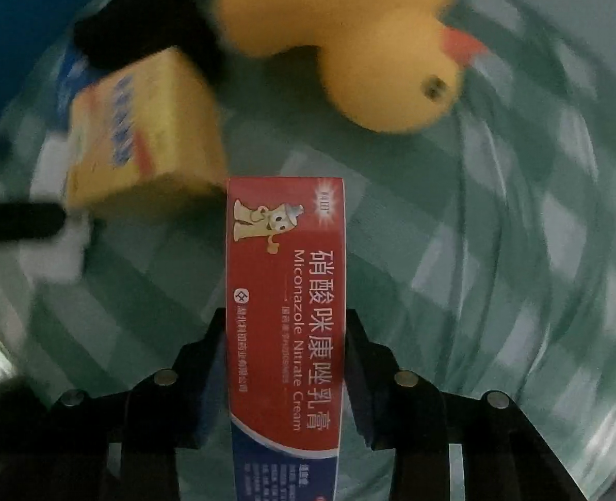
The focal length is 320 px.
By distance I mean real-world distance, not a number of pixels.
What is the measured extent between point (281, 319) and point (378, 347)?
3.3cm

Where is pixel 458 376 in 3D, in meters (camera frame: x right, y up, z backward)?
(0.076, -0.063, -0.137)

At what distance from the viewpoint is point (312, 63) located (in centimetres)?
15.6

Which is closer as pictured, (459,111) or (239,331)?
(239,331)

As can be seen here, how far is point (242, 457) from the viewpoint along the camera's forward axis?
95mm

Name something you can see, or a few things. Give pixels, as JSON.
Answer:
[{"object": "yellow box", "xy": [142, 137]}, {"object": "black pouch", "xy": [142, 28]}, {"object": "yellow rubber duck", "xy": [349, 18]}]

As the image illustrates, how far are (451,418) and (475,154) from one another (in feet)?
0.431

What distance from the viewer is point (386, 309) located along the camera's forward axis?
5.60 inches

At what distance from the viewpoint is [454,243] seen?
0.142 m

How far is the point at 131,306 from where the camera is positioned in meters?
0.150

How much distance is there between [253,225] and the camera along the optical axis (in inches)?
4.24

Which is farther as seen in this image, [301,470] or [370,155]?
[370,155]

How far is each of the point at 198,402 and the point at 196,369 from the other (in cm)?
1.4

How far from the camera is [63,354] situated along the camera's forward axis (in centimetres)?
15.0

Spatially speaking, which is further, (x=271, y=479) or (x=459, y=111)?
(x=459, y=111)

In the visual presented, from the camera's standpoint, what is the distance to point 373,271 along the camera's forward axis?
144mm

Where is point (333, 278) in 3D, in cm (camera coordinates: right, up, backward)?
(0.9, -1.0, -10.7)

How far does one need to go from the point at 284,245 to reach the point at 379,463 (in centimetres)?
12.6
